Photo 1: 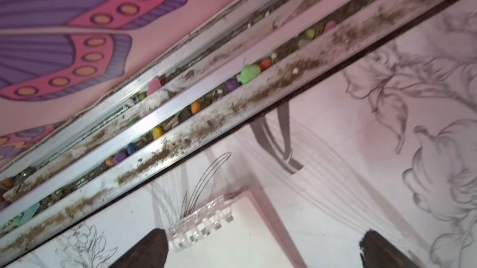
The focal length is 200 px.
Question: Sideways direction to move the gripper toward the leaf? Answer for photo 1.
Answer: right

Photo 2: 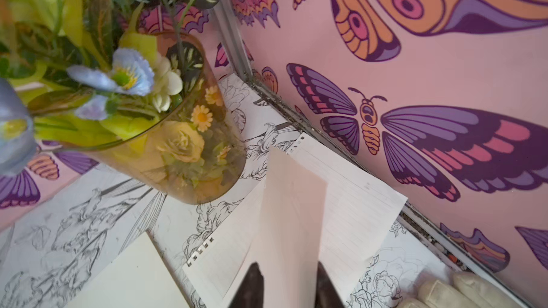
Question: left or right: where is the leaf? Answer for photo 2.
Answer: left

